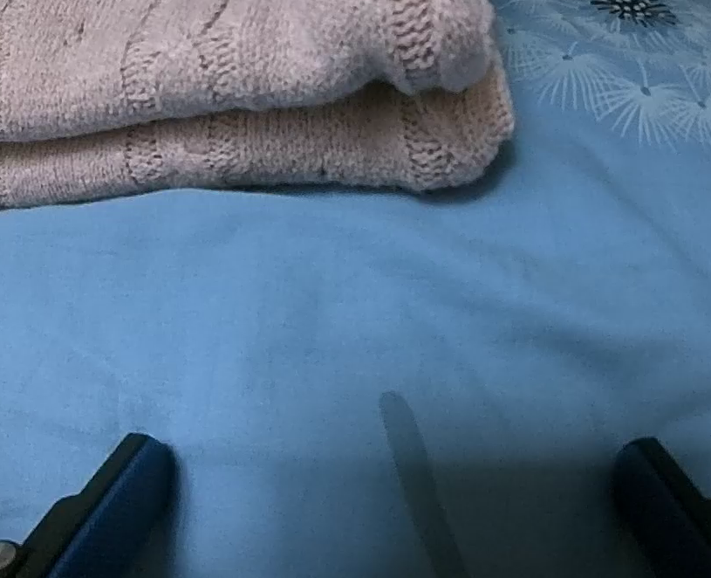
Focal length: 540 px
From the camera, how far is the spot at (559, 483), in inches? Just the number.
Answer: 3.7
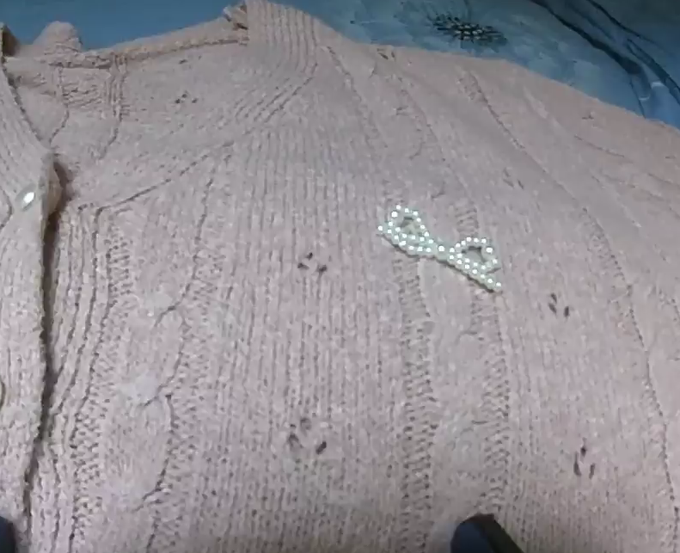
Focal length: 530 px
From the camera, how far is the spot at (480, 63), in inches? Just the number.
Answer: 9.4
